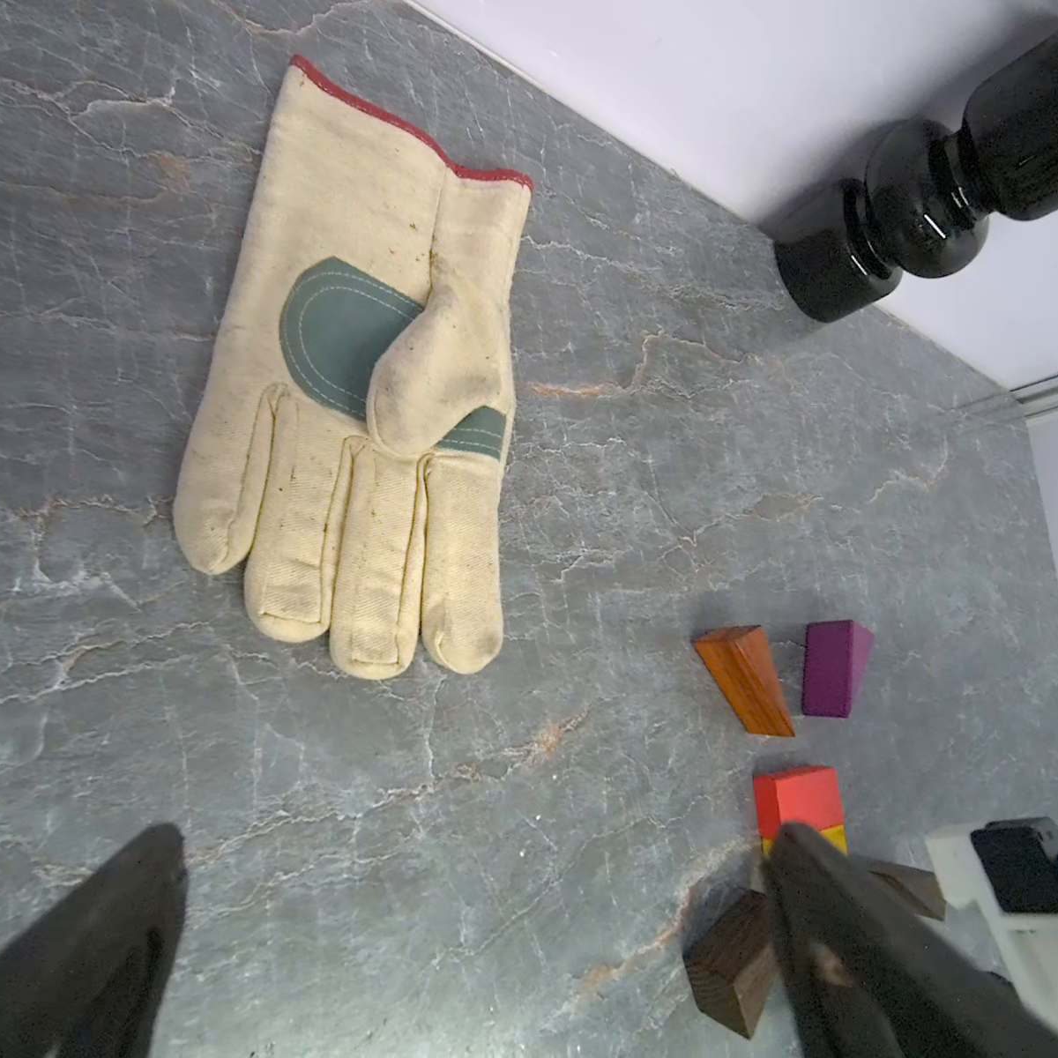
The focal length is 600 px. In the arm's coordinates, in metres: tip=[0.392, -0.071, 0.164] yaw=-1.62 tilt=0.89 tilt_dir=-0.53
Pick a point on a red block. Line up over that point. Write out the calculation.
Red block: pixel (795, 795)
Where the gripper would land: (263, 776)
Gap right in the image ~ 0.292 m
Gap up in the image ~ -0.022 m
Image right, in the arm's axes = (cos(yaw), sin(yaw)) = (cos(-1.62), sin(-1.62)) = (-0.049, -0.999)
Image up, in the arm's axes = (-sin(yaw), cos(yaw)) = (0.999, -0.049)
Move = gap right * image right + gap up * image up = 0.292 * (-0.049, -0.999) + (-0.022) * (0.999, -0.049) = (-0.036, -0.291) m
New position = tip + move = (0.392, -0.071) + (-0.036, -0.291) = (0.356, -0.362) m
Length of the move = sqrt((-0.036)**2 + (-0.291)**2) = 0.293 m
Lined up already (within 0.02 m)? 0.293 >= 0.02, so no
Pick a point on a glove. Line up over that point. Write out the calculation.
Glove: pixel (343, 465)
Where the gripper would land: (263, 776)
Gap right in the image ~ 0.017 m
Gap up in the image ~ 0.113 m
Image right, in the arm's axes = (cos(yaw), sin(yaw)) = (cos(-1.62), sin(-1.62)) = (-0.049, -0.999)
Image up, in the arm's axes = (-sin(yaw), cos(yaw)) = (0.999, -0.049)
Move = gap right * image right + gap up * image up = 0.017 * (-0.049, -0.999) + 0.113 * (0.999, -0.049) = (0.112, -0.023) m
New position = tip + move = (0.392, -0.071) + (0.112, -0.023) = (0.504, -0.094) m
Length of the move = sqrt(0.112**2 + (-0.023)**2) = 0.114 m
Lined up already (within 0.02 m)? 0.114 >= 0.02, so no
